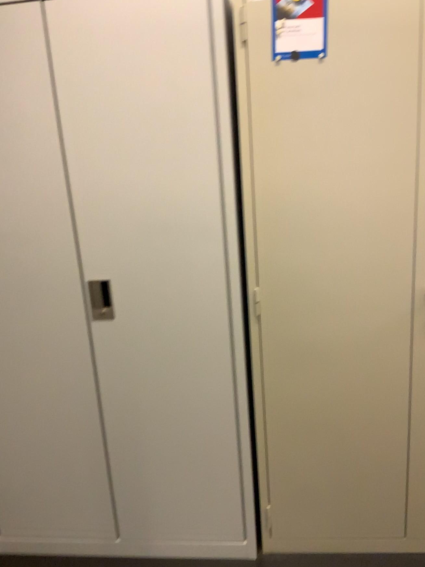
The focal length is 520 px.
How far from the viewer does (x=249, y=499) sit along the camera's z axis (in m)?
1.82

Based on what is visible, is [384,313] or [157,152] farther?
[384,313]

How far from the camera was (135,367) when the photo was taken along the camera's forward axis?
1.72m

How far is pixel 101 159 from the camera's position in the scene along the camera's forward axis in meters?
1.54

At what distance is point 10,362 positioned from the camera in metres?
1.77

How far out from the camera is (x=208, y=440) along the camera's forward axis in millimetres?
1769

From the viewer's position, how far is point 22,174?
1587 mm

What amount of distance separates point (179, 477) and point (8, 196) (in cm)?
109

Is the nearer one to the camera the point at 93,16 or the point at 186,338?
the point at 93,16

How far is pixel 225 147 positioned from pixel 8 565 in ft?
5.44

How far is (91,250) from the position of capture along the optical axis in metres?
1.63

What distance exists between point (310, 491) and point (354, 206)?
3.26ft

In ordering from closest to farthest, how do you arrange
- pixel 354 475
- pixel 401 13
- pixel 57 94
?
1. pixel 401 13
2. pixel 57 94
3. pixel 354 475

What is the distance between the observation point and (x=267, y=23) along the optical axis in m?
1.43

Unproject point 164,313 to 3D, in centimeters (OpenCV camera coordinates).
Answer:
(-15, 10, 166)

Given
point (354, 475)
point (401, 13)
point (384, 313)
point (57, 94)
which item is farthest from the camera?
point (354, 475)

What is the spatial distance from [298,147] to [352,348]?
65 cm

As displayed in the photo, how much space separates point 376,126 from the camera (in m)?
1.48

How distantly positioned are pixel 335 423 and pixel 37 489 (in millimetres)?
1094

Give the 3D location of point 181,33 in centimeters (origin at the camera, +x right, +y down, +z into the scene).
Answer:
(-9, -69, 144)

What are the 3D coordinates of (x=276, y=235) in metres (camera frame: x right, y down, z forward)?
(0.19, -0.14, 1.58)

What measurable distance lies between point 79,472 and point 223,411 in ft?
1.90

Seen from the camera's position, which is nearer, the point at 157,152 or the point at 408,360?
the point at 157,152
